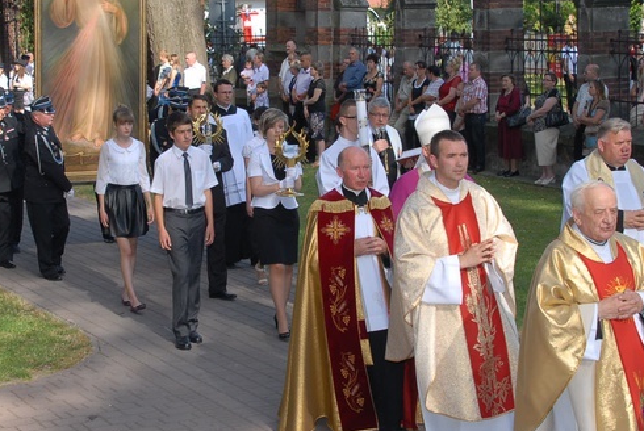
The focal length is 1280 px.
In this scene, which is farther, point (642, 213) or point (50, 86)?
point (50, 86)

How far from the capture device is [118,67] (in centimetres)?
1592

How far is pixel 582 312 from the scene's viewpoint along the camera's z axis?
5917mm

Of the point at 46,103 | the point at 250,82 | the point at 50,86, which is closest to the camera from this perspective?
the point at 46,103

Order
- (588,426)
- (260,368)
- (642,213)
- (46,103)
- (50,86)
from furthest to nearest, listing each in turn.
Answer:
1. (50,86)
2. (46,103)
3. (260,368)
4. (642,213)
5. (588,426)

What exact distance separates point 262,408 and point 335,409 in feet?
2.90

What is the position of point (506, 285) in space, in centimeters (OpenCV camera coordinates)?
(99, 37, 684)

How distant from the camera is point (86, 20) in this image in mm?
15476

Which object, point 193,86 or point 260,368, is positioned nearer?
point 260,368

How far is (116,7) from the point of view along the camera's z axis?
15.7 m

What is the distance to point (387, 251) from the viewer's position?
25.2 ft

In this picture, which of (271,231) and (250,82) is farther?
(250,82)

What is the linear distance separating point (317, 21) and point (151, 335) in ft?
46.8

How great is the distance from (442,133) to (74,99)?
388 inches

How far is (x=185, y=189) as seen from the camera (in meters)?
9.93

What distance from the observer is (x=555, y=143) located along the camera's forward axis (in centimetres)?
1774

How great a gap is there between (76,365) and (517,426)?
4432 mm

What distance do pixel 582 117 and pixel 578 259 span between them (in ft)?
35.7

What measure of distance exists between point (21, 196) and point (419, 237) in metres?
7.63

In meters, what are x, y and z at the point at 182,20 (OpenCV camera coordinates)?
(-2.10, -2.92, 19.05)

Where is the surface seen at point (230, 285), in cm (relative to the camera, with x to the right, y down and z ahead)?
(-88, 68, 1231)

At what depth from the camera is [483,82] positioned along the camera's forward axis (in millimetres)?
19209

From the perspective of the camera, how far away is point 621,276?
602 cm
